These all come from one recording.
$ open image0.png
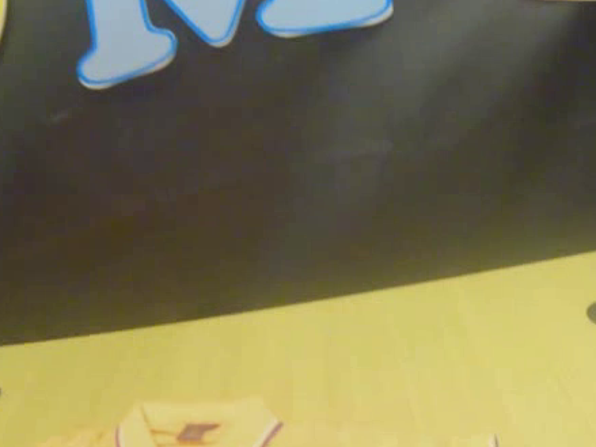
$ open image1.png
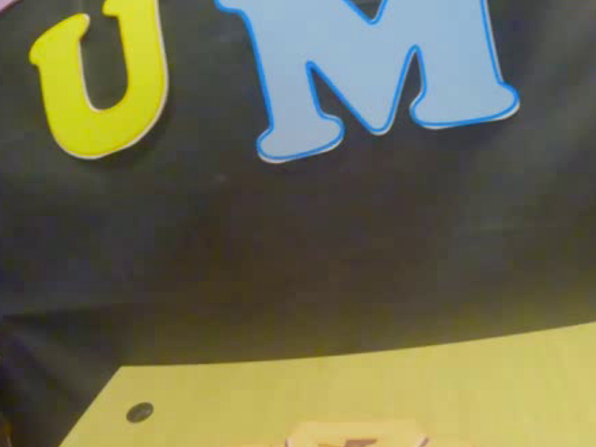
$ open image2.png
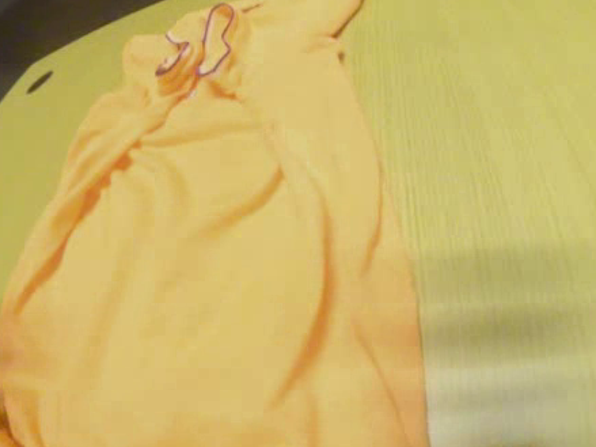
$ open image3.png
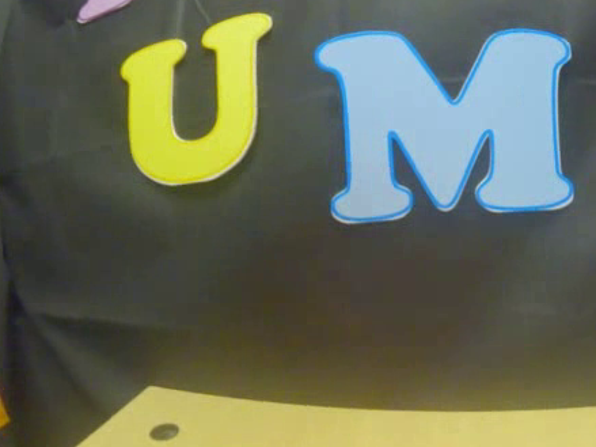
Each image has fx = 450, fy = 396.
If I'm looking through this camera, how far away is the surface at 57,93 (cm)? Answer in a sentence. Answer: The surface at 57,93 lies at roughly 51.2 cm from the camera.
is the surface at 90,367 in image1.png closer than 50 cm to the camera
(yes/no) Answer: No.
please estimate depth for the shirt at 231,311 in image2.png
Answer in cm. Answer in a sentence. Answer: The shirt at 231,311 in image2.png lies at roughly 20.4 cm from the camera.
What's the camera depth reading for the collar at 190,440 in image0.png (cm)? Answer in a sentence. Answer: The collar at 190,440 in image0.png sits 35.0 cm from the camera.
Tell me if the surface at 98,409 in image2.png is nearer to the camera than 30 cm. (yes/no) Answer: Yes.
